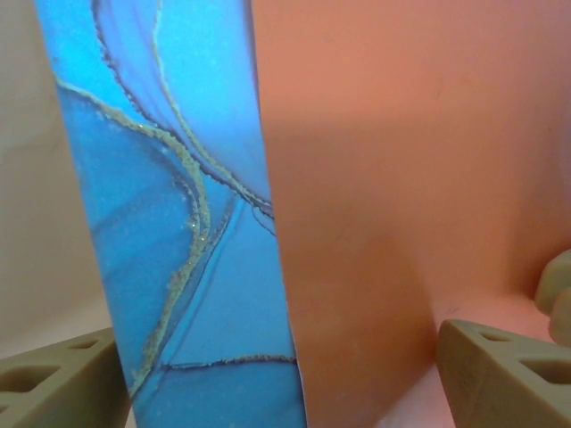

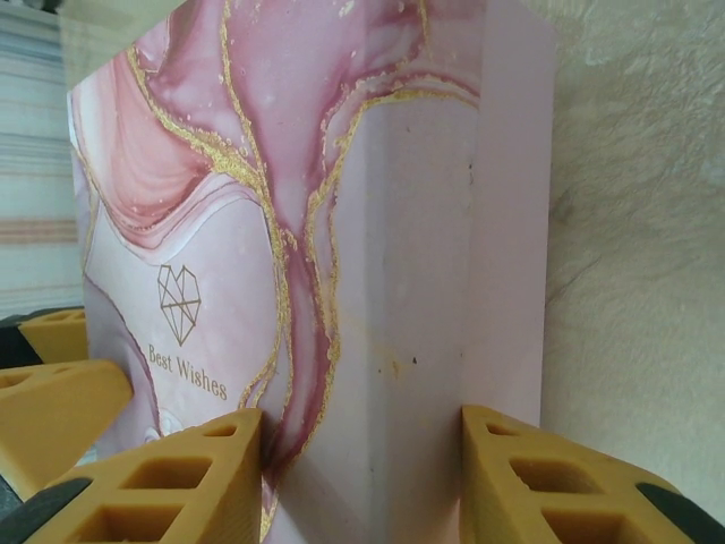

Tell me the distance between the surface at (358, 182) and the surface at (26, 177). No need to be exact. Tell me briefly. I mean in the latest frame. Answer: About 0.66 m apart.
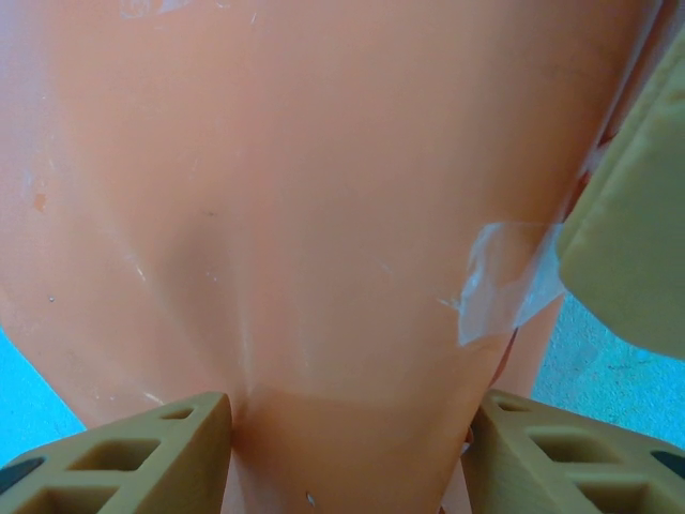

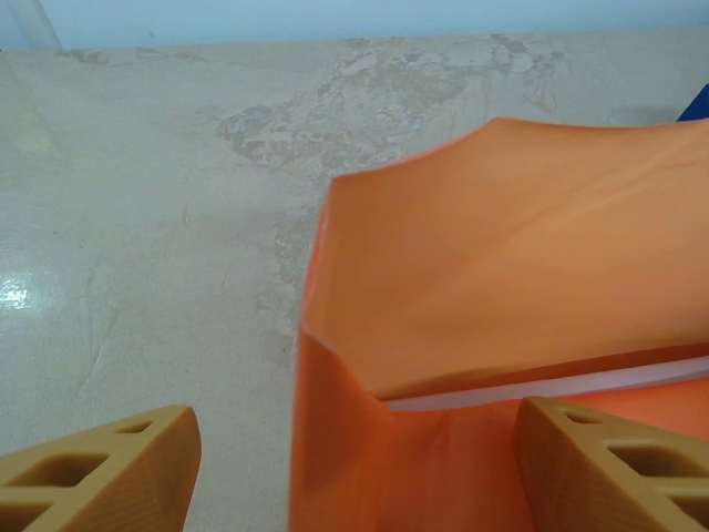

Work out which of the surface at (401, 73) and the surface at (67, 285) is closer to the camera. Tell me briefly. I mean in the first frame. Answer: I'd say the surface at (401, 73).
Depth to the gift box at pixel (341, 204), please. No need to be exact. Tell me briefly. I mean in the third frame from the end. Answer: 0.07 m.
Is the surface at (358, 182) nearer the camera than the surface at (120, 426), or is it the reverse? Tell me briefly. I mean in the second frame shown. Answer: The nearer one is the surface at (358, 182).
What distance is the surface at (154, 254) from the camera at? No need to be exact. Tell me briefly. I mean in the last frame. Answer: 0.29 m from the camera.
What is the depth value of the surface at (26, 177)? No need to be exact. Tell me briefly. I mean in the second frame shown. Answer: About 0.56 m from the camera.
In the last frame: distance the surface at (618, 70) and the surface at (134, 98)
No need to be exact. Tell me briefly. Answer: approx 0.51 m
